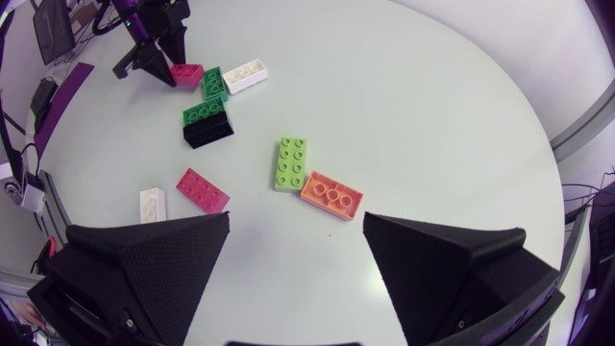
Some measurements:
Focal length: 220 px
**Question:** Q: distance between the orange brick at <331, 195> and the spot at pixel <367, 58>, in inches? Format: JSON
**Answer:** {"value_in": 10.3}

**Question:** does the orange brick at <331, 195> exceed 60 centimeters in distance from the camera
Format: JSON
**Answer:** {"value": false}

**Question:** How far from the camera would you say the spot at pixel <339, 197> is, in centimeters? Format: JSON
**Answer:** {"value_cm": 23.9}

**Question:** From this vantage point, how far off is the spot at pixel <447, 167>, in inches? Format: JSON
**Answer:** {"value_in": 10.4}

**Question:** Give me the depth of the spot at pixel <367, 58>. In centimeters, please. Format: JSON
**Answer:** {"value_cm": 34.6}

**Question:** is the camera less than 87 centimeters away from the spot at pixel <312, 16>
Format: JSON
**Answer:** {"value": true}

